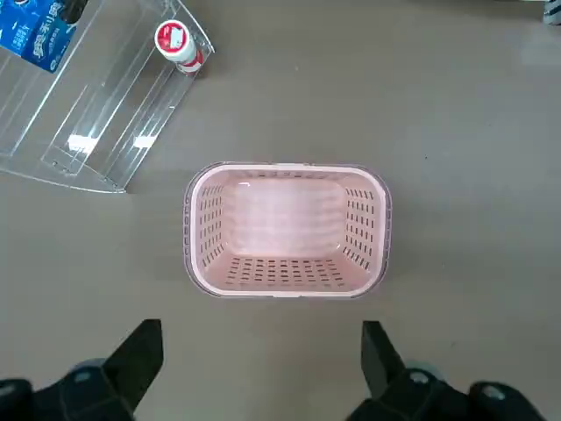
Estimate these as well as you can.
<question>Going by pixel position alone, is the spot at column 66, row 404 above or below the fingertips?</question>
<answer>Below</answer>
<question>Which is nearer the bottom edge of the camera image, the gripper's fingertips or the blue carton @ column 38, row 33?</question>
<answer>The gripper's fingertips</answer>
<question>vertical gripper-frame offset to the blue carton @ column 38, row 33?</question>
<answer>Up: 226 millimetres</answer>
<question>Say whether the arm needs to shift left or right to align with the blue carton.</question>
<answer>Left</answer>
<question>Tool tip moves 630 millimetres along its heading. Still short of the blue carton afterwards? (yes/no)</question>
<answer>No</answer>
